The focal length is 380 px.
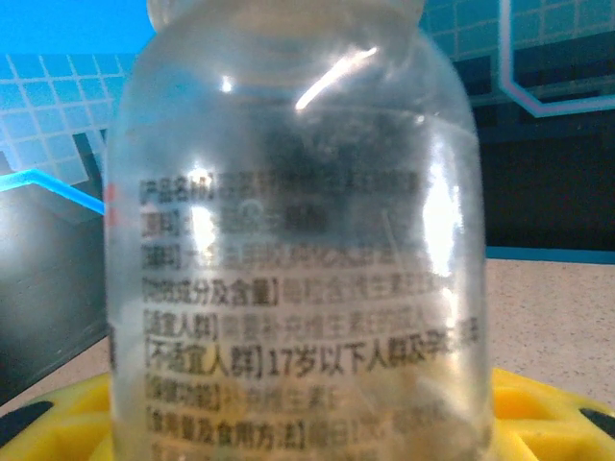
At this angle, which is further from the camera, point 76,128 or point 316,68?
point 76,128

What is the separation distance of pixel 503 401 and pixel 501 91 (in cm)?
58.7

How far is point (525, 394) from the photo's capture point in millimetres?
63

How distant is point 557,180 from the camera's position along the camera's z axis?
54.9 centimetres

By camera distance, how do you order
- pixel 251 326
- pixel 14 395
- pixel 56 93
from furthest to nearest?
pixel 56 93 → pixel 14 395 → pixel 251 326

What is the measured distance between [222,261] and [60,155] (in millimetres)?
579

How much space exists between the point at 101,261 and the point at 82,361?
0.143 metres

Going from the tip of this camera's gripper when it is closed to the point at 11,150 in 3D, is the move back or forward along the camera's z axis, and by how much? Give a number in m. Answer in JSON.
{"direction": "forward", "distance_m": 0.370}

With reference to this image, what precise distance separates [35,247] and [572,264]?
730mm

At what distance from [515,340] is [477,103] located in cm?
35.3

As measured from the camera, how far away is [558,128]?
524 mm

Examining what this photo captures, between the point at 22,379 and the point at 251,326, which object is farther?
the point at 22,379

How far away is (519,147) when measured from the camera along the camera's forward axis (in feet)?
1.828

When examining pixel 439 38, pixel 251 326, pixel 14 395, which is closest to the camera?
pixel 251 326

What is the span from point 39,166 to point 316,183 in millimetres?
573

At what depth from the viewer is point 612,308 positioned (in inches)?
16.45

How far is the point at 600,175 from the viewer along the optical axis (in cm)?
52.1

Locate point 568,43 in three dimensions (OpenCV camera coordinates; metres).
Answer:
(0.343, -0.245, 0.486)

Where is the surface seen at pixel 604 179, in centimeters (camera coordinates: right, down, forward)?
(41.8, -7.2, 52.0)

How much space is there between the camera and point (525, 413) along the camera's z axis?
0.062 meters

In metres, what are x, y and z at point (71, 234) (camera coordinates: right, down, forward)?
(-0.335, 0.007, 0.527)

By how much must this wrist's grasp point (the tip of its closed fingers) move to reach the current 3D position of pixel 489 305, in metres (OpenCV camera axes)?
(0.227, 0.061, 0.373)

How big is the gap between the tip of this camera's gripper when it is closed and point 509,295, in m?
0.467

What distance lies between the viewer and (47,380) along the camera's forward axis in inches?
19.13

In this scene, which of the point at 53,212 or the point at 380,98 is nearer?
the point at 380,98

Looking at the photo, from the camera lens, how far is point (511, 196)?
1.929 feet

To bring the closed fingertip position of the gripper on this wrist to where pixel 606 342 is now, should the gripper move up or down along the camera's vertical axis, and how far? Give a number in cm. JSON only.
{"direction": "down", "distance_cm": 7.9}
